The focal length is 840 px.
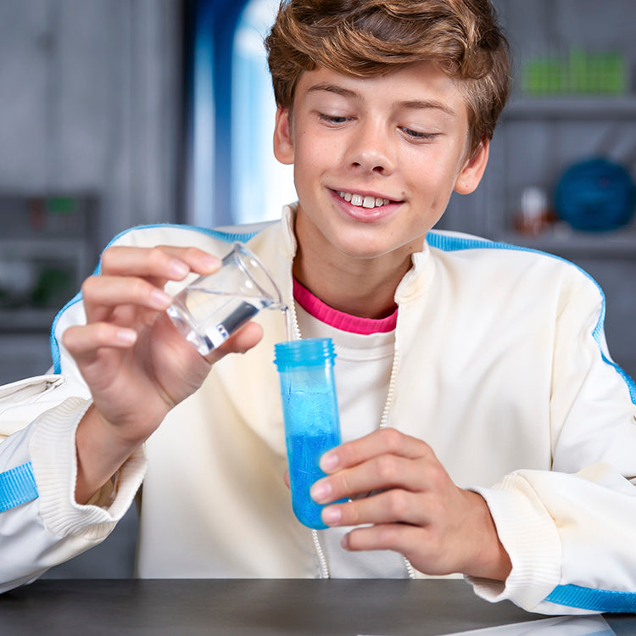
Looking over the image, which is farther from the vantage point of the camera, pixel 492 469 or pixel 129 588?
pixel 492 469

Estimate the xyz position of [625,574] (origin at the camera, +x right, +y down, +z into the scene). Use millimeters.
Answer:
(314, 262, 861)

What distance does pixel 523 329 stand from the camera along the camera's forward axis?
124 centimetres

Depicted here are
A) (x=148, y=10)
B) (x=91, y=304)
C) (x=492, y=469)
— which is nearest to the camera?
(x=91, y=304)

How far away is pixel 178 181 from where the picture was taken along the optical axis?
3.49m

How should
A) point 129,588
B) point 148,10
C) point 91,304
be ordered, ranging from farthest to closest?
1. point 148,10
2. point 129,588
3. point 91,304

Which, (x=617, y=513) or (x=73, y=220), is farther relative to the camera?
(x=73, y=220)

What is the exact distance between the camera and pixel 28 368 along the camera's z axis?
131 inches

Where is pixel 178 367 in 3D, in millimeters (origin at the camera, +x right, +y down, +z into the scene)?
(-139, 50, 841)

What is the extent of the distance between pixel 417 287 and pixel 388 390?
16cm

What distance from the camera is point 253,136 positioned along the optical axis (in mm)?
3668

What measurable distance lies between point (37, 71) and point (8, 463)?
9.26ft

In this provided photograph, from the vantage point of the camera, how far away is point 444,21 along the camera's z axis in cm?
110

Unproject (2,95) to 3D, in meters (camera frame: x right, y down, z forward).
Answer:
(-1.26, -0.89, 3.36)

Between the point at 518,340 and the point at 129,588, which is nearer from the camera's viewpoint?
the point at 129,588

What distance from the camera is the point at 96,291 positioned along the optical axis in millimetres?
767

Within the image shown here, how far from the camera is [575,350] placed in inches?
47.7

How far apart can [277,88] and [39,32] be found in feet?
7.86

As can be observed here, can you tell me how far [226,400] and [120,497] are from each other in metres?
0.36

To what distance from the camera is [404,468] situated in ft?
2.53

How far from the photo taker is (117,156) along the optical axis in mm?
3373

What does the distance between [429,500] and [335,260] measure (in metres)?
0.52

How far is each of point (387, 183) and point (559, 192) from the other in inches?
92.5
